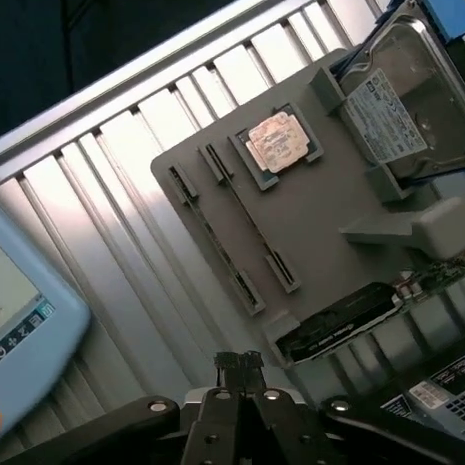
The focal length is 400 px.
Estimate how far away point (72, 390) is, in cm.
35.4
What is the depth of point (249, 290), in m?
0.34
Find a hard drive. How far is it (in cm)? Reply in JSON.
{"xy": [414, 115], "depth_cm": 25.2}
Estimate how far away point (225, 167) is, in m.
0.33
